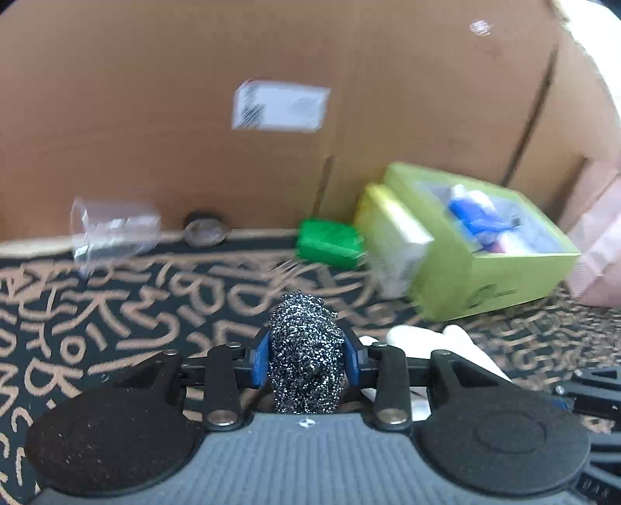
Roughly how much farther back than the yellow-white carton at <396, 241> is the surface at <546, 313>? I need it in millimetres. 53 millimeters.
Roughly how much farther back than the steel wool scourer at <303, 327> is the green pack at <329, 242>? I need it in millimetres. 164 millimeters.
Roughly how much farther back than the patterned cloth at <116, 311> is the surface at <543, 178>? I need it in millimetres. 211 millimeters.
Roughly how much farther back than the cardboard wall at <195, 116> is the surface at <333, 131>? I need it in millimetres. 49 millimeters.
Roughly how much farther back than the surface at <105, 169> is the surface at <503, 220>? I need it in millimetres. 187 millimeters.
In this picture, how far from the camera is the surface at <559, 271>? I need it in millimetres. 297 millimeters.
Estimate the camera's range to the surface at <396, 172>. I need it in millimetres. 309 millimeters.
